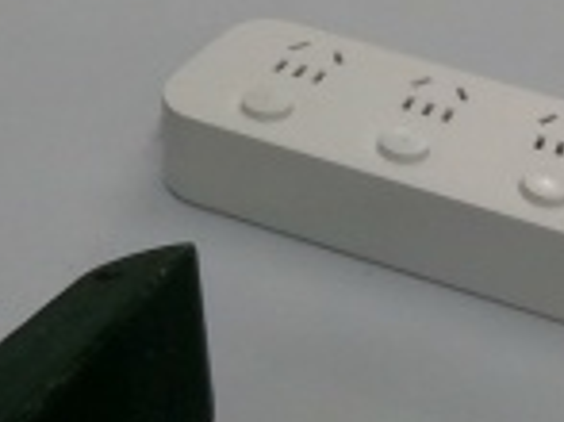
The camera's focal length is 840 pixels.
Find the distance between pixel column 70, row 105 and the camera.
~0.303 metres
How far does pixel column 21, row 47 sit from pixel column 343, row 393?
~0.193 metres
Which is at less depth: pixel column 282, row 120 or pixel column 343, row 393?
pixel column 343, row 393
i need the depth for pixel column 416, row 36
~0.353 metres
